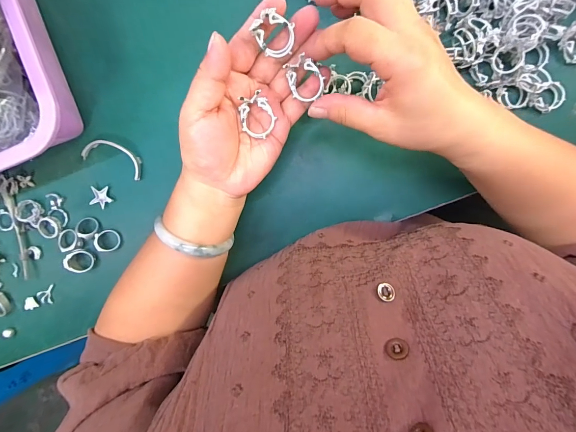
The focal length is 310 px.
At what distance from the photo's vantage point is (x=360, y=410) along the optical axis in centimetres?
16.1

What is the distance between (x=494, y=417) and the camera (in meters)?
0.144

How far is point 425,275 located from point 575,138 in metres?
0.229

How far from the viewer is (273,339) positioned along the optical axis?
0.193m

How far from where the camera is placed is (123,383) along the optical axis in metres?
0.224

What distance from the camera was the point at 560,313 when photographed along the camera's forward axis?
0.554ft

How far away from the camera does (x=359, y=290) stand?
0.208 meters

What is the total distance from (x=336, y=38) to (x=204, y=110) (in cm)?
9.6

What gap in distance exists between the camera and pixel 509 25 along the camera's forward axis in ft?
0.855

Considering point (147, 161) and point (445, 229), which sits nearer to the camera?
point (445, 229)

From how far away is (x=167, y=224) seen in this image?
252 mm

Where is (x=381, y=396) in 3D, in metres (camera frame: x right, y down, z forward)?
(0.050, 0.096, 0.165)

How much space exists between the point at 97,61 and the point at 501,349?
1.366ft

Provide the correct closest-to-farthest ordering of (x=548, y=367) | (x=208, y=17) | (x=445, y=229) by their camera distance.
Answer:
1. (x=548, y=367)
2. (x=445, y=229)
3. (x=208, y=17)

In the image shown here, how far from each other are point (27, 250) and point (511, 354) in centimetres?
43.7

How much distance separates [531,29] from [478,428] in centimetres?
31.0

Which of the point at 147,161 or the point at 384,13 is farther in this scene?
the point at 147,161

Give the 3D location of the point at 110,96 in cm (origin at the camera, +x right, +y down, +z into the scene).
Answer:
(-18.7, -12.6, 32.7)

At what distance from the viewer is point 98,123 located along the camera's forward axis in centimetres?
32.8

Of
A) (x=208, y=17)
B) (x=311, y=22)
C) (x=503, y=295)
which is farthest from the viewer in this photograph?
(x=208, y=17)

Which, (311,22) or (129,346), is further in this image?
(129,346)

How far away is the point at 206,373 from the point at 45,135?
0.222 meters

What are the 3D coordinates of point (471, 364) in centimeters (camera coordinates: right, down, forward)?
(9.4, 7.6, 16.0)
